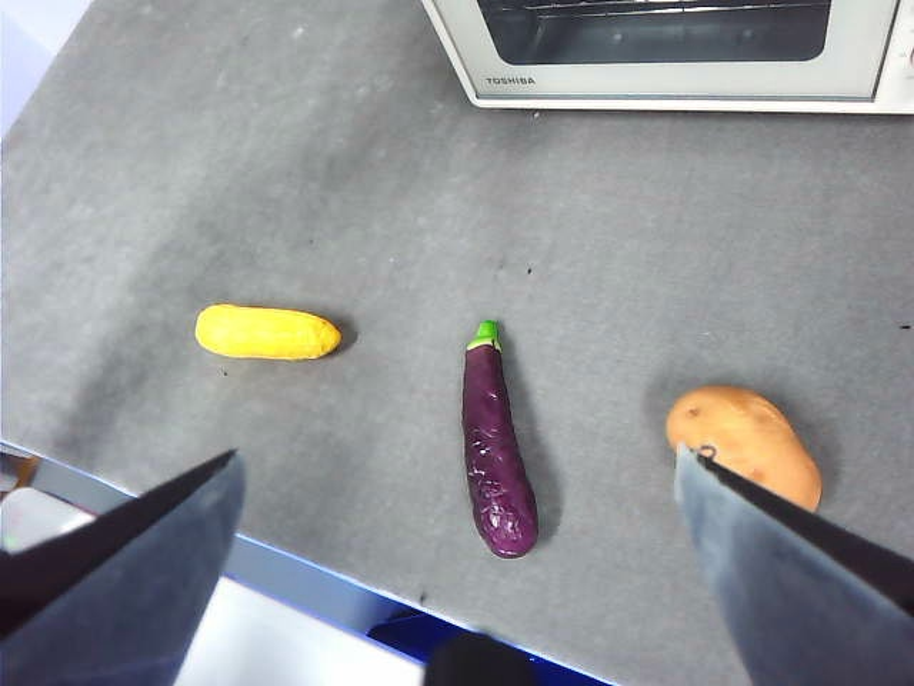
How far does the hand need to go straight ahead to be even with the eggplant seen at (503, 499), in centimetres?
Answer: 21.7
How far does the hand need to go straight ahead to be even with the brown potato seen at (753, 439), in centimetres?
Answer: 18.9
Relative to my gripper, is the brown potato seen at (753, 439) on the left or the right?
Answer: right
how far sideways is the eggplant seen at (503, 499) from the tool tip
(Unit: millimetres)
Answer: right by 22
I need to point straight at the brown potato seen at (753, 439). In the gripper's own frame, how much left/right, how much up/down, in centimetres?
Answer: right by 15.4 / down by 10.3
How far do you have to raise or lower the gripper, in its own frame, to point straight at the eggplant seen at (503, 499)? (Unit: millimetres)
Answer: down by 161
